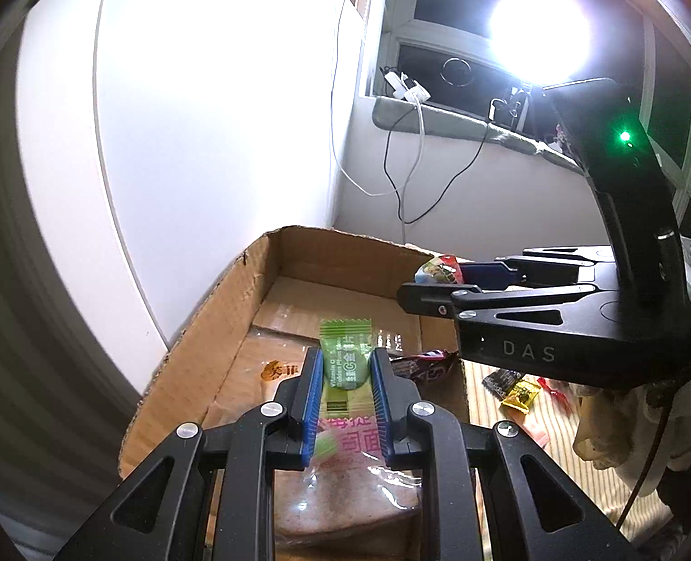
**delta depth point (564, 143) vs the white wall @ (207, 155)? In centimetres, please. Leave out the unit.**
79.7

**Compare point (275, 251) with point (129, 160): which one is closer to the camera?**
point (129, 160)

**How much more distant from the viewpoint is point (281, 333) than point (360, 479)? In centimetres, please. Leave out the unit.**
11.8

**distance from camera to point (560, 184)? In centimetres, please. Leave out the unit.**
54.6

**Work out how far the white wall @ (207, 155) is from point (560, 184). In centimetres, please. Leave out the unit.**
78.5

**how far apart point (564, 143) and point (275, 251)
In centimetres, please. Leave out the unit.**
150.0

